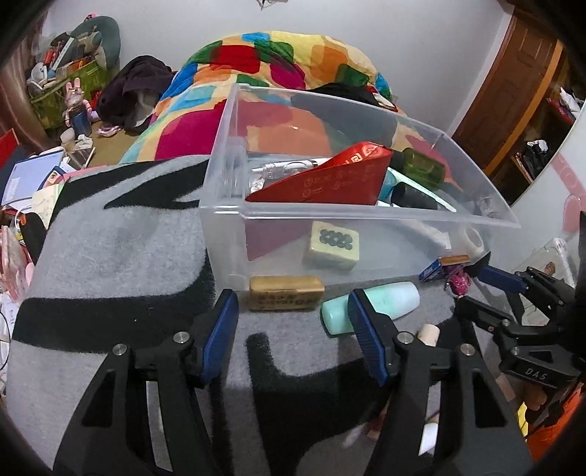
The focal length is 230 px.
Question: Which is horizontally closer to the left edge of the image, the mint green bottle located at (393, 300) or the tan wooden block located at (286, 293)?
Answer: the tan wooden block

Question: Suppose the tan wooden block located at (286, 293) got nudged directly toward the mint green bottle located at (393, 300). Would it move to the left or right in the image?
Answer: right

